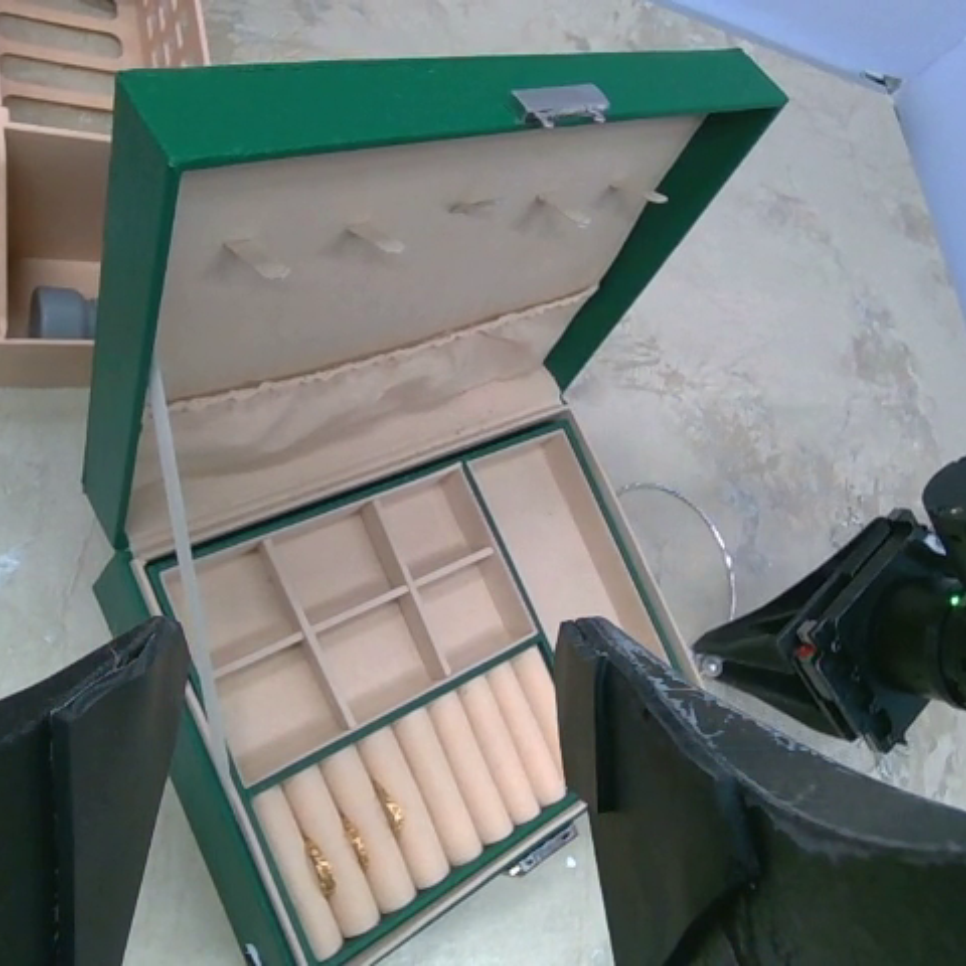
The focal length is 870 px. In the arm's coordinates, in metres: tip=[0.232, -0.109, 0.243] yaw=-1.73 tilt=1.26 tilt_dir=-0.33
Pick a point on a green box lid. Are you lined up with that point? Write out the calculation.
Green box lid: pixel (286, 119)
Spot straight below the gripper: (136, 753)
Error right in the image: about -0.021 m (measured parallel to the ground, though from here the point appears right of the landing spot)
Error up in the image: about 0.116 m
Image right, in the arm's axes = (cos(yaw), sin(yaw)) = (cos(-1.73), sin(-1.73)) = (-0.159, -0.987)
Image up, in the arm's axes = (-sin(yaw), cos(yaw)) = (0.987, -0.159)
Move = error right * image right + error up * image up = -0.021 * (-0.159, -0.987) + 0.116 * (0.987, -0.159) = (0.118, 0.002) m
New position = tip + move = (0.232, -0.109) + (0.118, 0.002) = (0.350, -0.107) m
Length of the move = sqrt(0.118^2 + 0.002^2) = 0.118 m
Lined up (within 0.02 m)? 0.118 >= 0.02, so no
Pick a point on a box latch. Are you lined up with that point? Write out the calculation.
Box latch: pixel (572, 101)
Spot straight below the gripper: (136, 753)
Error right in the image: about 0.055 m
Error up in the image: about 0.153 m
Image right, in the arm's axes = (cos(yaw), sin(yaw)) = (cos(-1.73), sin(-1.73)) = (-0.159, -0.987)
Image up, in the arm's axes = (-sin(yaw), cos(yaw)) = (0.987, -0.159)
Move = error right * image right + error up * image up = 0.055 * (-0.159, -0.987) + 0.153 * (0.987, -0.159) = (0.142, -0.079) m
New position = tip + move = (0.232, -0.109) + (0.142, -0.079) = (0.374, -0.188) m
Length of the move = sqrt(0.142^2 + (-0.079)^2) = 0.162 m
Lined up (within 0.02 m)? 0.162 >= 0.02, so no
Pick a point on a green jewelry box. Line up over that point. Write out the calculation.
Green jewelry box: pixel (399, 226)
Spot straight below the gripper: (136, 753)
Error right in the image: about 0.032 m
Error up in the image: about 0.144 m
Image right, in the arm's axes = (cos(yaw), sin(yaw)) = (cos(-1.73), sin(-1.73)) = (-0.159, -0.987)
Image up, in the arm's axes = (-sin(yaw), cos(yaw)) = (0.987, -0.159)
Move = error right * image right + error up * image up = 0.032 * (-0.159, -0.987) + 0.144 * (0.987, -0.159) = (0.137, -0.054) m
New position = tip + move = (0.232, -0.109) + (0.137, -0.054) = (0.369, -0.163) m
Length of the move = sqrt(0.137^2 + (-0.054)^2) = 0.147 m
Lined up before moving (within 0.02 m)? 0.147 >= 0.02, so no
